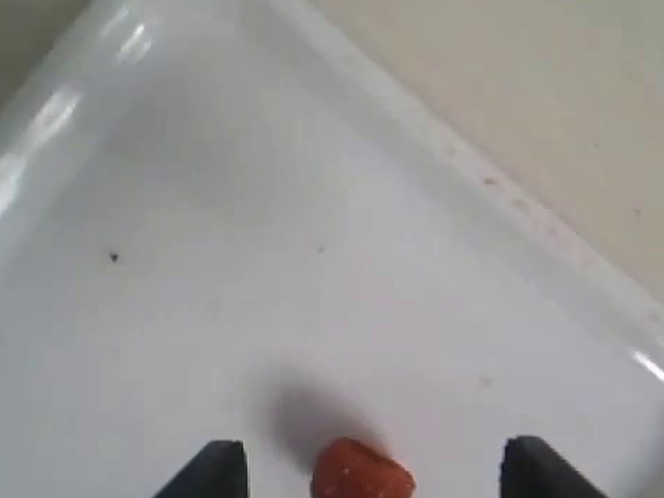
**How far should the end effector advance along its axis to be level with the red crumb @ <363, 490>?**
0.033m.

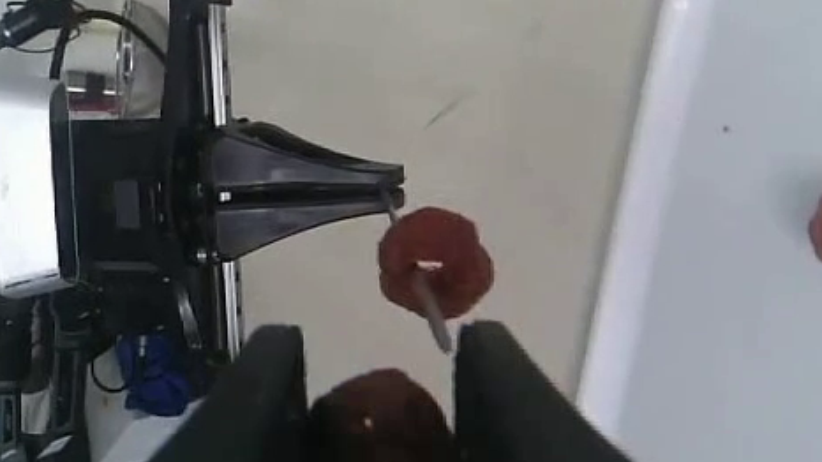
**How far should the end effector advance along its axis to be level with the thin grey metal skewer @ <424, 293>?**
0.011m.

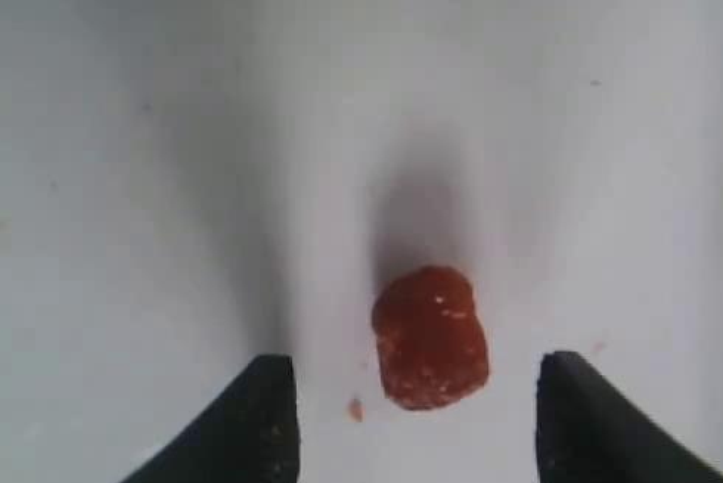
**How far should the end effector advance along its axis to be level with the red crumb @ <356, 409>?**
0.015m.

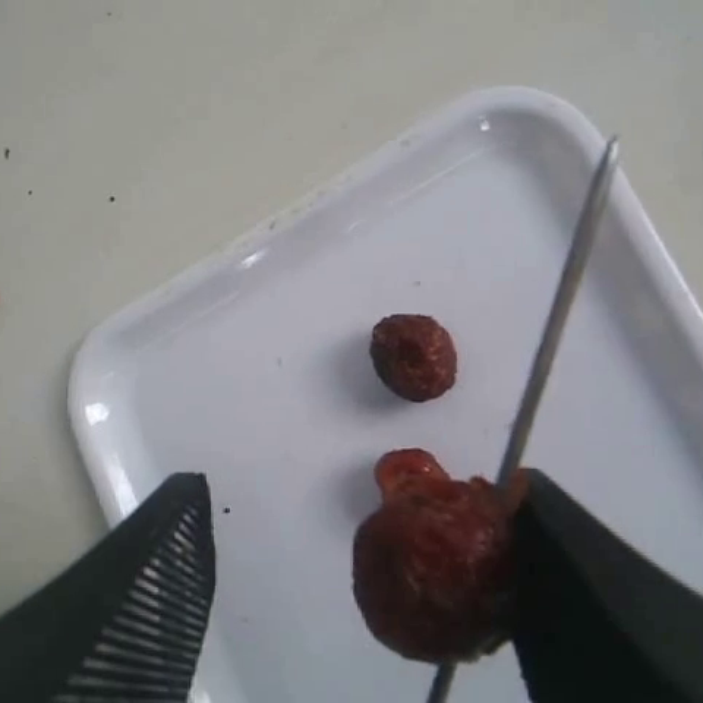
**How far should the end effector advance along its axis to be level with the thin grey metal skewer @ <586, 230>?**
0.095m.

